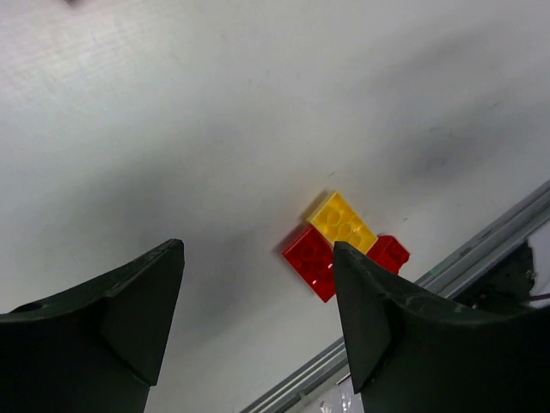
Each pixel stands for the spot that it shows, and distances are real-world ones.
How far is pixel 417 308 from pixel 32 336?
0.246 ft

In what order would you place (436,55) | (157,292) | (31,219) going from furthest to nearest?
(436,55)
(31,219)
(157,292)

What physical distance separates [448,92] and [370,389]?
0.951ft

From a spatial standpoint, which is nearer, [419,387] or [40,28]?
[419,387]

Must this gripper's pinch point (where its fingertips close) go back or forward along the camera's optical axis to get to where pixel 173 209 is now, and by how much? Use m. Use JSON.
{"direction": "forward", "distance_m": 0.079}

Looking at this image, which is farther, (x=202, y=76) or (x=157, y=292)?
(x=202, y=76)

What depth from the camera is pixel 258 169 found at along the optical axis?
0.245 meters

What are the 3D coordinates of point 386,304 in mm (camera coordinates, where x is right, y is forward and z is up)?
(28, 80, -22)

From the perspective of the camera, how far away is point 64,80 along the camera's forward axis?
0.605ft

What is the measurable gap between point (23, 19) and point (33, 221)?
0.355 ft

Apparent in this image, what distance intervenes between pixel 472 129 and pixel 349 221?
0.171m

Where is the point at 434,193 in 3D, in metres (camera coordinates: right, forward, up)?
(0.161, 0.326, 0.016)

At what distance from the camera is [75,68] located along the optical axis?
185 mm

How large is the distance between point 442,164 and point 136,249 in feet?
0.919

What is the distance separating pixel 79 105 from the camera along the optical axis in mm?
191

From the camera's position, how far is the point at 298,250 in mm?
253

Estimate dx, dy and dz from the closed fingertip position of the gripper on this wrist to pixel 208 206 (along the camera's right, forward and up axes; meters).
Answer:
(-0.037, 0.088, 0.019)

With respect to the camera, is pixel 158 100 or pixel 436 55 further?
pixel 436 55

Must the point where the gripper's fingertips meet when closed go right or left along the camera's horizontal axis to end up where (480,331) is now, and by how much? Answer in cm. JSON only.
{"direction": "right", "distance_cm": 3.3}

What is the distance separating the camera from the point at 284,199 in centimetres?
26.0

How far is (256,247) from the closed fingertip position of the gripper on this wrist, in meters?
0.113

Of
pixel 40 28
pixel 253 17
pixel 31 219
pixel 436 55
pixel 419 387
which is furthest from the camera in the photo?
pixel 436 55

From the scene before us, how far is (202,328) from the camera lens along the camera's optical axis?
262 mm

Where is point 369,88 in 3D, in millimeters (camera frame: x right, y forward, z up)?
(80, 265, 96)

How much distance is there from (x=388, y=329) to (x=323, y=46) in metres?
0.218

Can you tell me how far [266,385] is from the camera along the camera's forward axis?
0.305 m

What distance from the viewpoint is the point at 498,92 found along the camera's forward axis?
32.5cm
